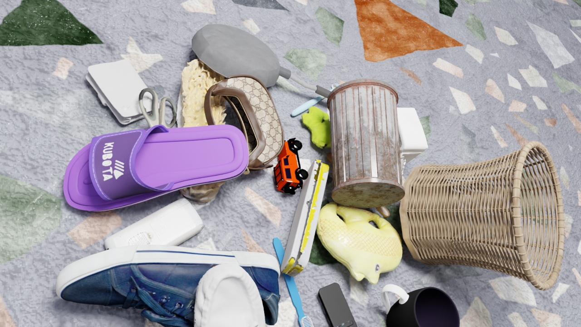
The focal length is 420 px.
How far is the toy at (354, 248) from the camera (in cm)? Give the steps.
Edge pixels: (326, 204), (392, 270)
Actual span parallel to the image plane ≈ 16.2 cm
Apparent span = √((392 − 326)² + (270 − 204)²) = 93 px
Distance = focal length × actual span / apparent span = 420 × 16.2 / 93 = 73.2 cm
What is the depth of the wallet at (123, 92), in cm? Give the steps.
Edge pixels: (103, 63), (140, 119)
Actual span parallel to the image plane ≈ 11.4 cm
Apparent span = √((140 − 103)² + (119 − 63)²) = 67 px
Distance = focal length × actual span / apparent span = 420 × 11.4 / 67 = 71.5 cm
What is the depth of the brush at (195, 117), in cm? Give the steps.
Edge pixels: (201, 61), (201, 203)
Actual span parallel to the image plane ≈ 24.2 cm
Apparent span = 203 − 61 = 142 px
Distance = focal length × actual span / apparent span = 420 × 24.2 / 142 = 71.6 cm
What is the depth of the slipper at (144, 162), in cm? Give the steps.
Edge pixels: (62, 184), (245, 139)
Actual span parallel to the image plane ≈ 26.4 cm
Apparent span = √((245 − 62)² + (184 − 139)²) = 188 px
Distance = focal length × actual span / apparent span = 420 × 26.4 / 188 = 59.0 cm
